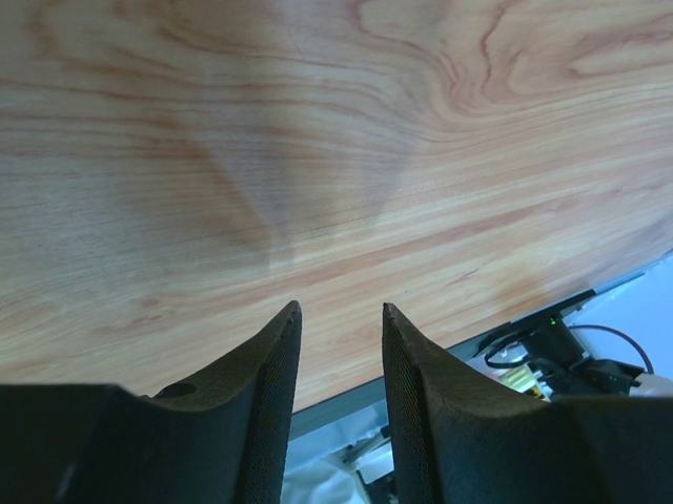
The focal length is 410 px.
Query: how far away is the spot at (492, 110) from the camera in this shot
Result: ~131 mm
Query: For the spot at (486, 309) and the spot at (252, 33), whose distance to the camera is larger?
Result: the spot at (486, 309)
Query: Tell me which of the spot at (559, 228) and the spot at (299, 188) is more distant from the lens.
Result: the spot at (559, 228)
Query: The spot at (424, 227) or the spot at (282, 174): which one is farther away from the camera?
Result: the spot at (424, 227)
Query: I need the actual distance from the spot at (486, 309) to the spot at (492, 110), not the on-screen one.
Result: ~285 mm
Query: Estimate, in the real 3D scene, the distance from the spot at (299, 188) to the spot at (282, 174).
Result: ~9 mm
Query: Kindly provide the distance between the spot at (559, 228) and the spot at (424, 227).
Result: ~143 mm
